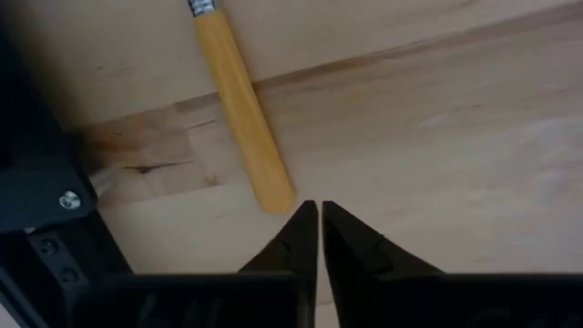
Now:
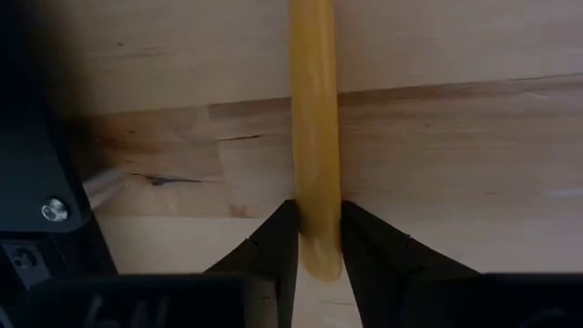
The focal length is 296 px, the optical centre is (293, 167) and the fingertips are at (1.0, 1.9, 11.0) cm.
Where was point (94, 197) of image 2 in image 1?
[97, 189]
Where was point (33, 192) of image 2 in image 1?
[50, 189]
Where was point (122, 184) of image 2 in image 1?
[116, 178]
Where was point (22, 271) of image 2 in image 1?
[47, 257]
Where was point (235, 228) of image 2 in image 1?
[210, 196]
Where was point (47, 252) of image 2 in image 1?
[67, 239]
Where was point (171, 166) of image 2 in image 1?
[154, 156]
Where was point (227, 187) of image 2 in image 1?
[199, 164]
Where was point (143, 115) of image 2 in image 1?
[126, 119]
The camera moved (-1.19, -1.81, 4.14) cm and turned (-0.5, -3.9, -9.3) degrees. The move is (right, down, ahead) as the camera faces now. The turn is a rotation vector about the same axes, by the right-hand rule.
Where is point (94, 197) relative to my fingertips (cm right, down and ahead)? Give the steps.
In image 1: (97, 189)
Lens distortion: small
With the camera's turn undone = (97, 189) rotated by (0.5, 3.9, 9.3) degrees = (124, 157)
Shift in y = 157 - 197 = -40 px
Pixels from centre = 157 - 167 = -10 px
Depth = (focal length * move down - pixels from centre * move ahead) / shift = (296 * (-1.81) - (-10) * 4.14) / (-40) = (-535.76 - (-41.4)) / (-40) = -494.36 / (-40) = 12.4 cm
Right of the camera ≈ -8.5 cm
Down from the camera ≈ 1.3 cm
From the fingertips = (right, down, depth) - fingertips = (-8.5, 1.3, 12.4) - (1.0, 1.9, 11.0) = (-9.5, -0.6, 1.4) cm
Between the fingers? no
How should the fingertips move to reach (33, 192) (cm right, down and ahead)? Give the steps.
In image 1: (50, 189)
Lens distortion: small
With the camera's turn undone = (50, 189) rotated by (0.5, 3.9, 9.3) degrees = (82, 149)
Shift in x = 82 - 33 = 49 px
Pixels from centre = 82 - 293 = -211 px
Depth = (focal length * move right - pixels from centre * move ahead) / shift = (296 * (-1.19) - (-211) * 4.14) / 49 = (-352.24 - (-873.54)) / 49 = 521.3 / 49 = 10.6 cm
Right of the camera ≈ -9.5 cm
Down from the camera ≈ 0.9 cm
From the fingertips = (right, down, depth) - fingertips = (-9.5, 0.9, 10.6) - (1.0, 1.9, 11.0) = (-10.5, -1.0, -0.4) cm
Between the fingers? no
